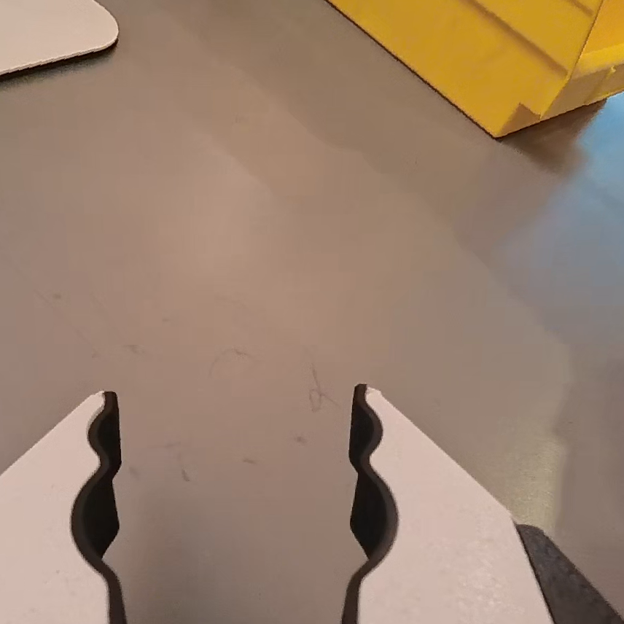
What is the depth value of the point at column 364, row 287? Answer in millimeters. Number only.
280

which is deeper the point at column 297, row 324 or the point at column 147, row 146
point at column 147, row 146

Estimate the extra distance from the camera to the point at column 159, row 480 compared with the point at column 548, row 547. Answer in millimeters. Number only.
89

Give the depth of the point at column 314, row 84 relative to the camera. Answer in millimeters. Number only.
393

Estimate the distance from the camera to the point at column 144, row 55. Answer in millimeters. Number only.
346

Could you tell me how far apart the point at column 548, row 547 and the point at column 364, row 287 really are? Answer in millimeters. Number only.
200

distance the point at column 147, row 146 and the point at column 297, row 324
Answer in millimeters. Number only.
116

